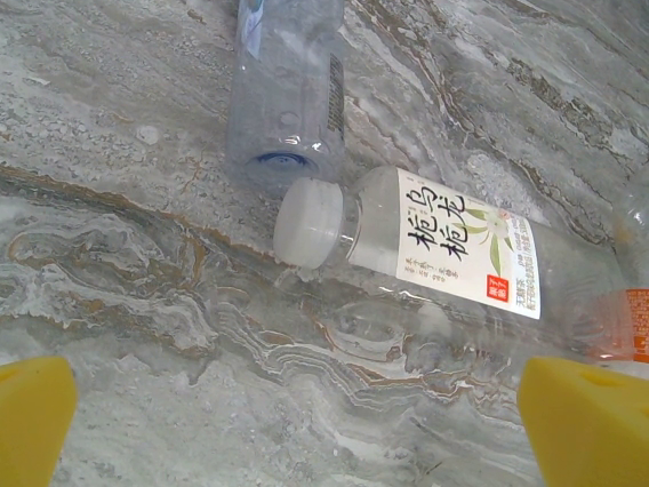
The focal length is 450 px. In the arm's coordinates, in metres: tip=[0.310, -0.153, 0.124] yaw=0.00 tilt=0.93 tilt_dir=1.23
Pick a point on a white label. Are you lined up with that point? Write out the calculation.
White label: at (467, 248)
Spot straight below the gripper: (186, 396)
Gap right in the picture ≈ 0.112 m
Gap up in the picture ≈ 0.063 m
Picture right, in the arm's axes = (cos(yaw), sin(yaw)) = (cos(0.00), sin(0.00)) = (1.000, 0.000)
Picture up, in the arm's axes = (-sin(yaw), cos(yaw)) = (0.000, 1.000)
Move = gap right × picture right + gap up × picture up = 0.112 × (1.000, 0.000) + 0.063 × (0.000, 1.000) = (0.112, 0.063) m
New position = tip + move = (0.310, -0.153) + (0.112, 0.063) = (0.422, -0.090) m
Distance to move = √(0.112² + 0.063²) = 0.129 m
Lined up (within 0.02 m)? 0.129 ≥ 0.02, so no
